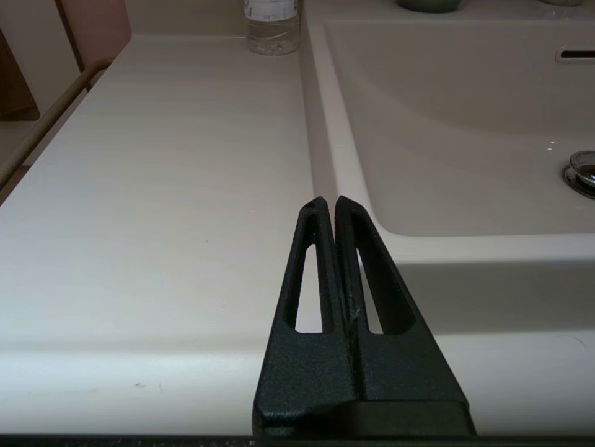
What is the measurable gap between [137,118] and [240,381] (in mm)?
280

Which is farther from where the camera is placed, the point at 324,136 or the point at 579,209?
the point at 579,209

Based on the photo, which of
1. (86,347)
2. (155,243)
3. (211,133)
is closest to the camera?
(86,347)

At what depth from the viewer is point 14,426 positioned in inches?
7.02

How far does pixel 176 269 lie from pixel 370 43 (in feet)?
1.072

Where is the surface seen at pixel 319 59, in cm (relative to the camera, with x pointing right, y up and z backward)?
(1.8, 13.3, -32.7)

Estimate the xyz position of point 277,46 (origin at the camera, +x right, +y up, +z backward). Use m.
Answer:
(-0.024, 0.214, -0.489)

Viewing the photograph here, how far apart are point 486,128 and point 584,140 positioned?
0.117 meters

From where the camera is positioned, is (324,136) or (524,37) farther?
(524,37)

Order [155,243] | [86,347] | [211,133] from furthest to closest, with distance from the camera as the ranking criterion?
[211,133]
[155,243]
[86,347]

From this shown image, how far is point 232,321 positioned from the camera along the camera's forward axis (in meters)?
0.222

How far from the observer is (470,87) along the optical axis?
1.499 feet

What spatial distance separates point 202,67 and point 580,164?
16.64 inches

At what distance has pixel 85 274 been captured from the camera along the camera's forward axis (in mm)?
244

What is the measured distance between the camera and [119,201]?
292mm

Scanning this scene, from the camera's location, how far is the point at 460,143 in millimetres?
462

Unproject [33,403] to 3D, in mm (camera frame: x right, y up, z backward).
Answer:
(-124, -84, -185)

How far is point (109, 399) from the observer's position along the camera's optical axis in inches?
7.34

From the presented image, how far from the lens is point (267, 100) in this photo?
1.345ft

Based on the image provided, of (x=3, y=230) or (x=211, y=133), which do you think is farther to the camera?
(x=211, y=133)

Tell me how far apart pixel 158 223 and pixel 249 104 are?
0.178 m

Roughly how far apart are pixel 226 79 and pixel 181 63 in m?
0.068

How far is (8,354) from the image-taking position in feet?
0.662
